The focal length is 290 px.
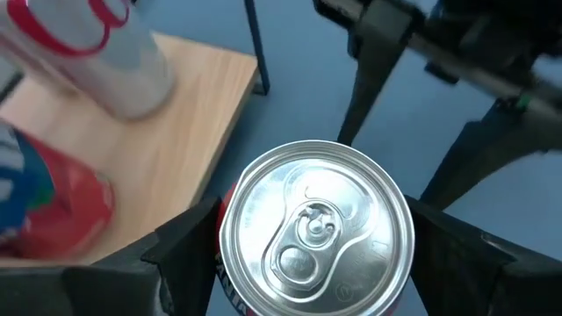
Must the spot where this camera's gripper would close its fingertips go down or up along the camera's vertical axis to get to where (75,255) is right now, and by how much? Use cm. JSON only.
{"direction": "down", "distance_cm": 4.2}

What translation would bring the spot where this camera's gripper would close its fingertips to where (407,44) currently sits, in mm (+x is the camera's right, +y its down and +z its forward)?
(55, -81, 39)

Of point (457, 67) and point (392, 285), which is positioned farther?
point (457, 67)

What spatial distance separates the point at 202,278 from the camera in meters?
0.08

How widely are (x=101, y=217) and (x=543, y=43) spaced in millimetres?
261

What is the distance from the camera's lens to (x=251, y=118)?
27.8cm

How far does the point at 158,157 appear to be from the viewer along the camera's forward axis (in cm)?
21.4

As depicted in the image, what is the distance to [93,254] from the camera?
7.30 inches

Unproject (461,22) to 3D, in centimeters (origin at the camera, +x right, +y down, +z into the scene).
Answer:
(8.7, -6.8, 13.8)

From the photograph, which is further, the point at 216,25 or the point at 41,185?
the point at 216,25

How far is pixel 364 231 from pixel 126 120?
216mm

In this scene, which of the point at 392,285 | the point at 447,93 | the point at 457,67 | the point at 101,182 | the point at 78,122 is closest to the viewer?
the point at 392,285

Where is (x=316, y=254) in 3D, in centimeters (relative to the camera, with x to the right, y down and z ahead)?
(0.9, 2.6, 7.8)

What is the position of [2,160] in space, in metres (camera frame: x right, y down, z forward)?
(-0.120, -0.001, 0.120)

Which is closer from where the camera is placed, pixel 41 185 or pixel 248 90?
pixel 41 185

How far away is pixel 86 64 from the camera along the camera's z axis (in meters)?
0.16

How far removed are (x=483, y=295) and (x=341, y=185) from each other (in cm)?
4.3

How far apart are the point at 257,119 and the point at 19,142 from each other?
0.18 meters

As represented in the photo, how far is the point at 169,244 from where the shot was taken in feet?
0.22

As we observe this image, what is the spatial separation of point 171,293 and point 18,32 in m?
0.16

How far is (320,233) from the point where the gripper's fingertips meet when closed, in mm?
29

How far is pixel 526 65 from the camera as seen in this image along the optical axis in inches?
5.36

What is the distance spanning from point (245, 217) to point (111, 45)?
0.485 feet

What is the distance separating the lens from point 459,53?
0.14 metres

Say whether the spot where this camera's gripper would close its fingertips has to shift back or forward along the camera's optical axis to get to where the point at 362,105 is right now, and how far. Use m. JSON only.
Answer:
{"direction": "forward", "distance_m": 0.051}

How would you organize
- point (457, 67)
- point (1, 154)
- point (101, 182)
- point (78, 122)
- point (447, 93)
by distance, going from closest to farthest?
1. point (1, 154)
2. point (457, 67)
3. point (101, 182)
4. point (78, 122)
5. point (447, 93)

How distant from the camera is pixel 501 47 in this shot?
0.13 metres
